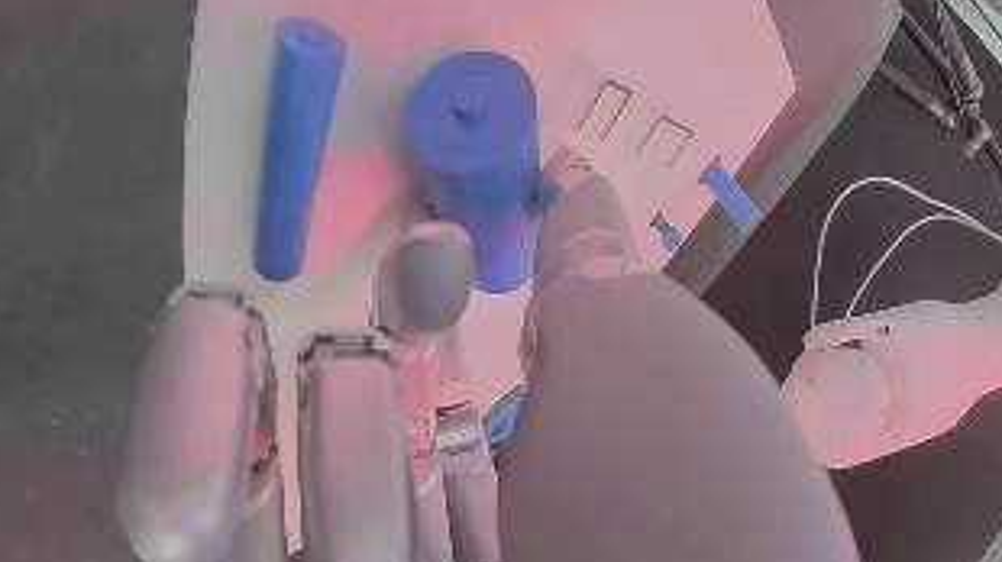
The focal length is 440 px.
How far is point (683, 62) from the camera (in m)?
0.179
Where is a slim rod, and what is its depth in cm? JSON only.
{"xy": [298, 146], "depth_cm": 7.8}
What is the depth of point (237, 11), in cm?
6.4
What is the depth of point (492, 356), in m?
0.264
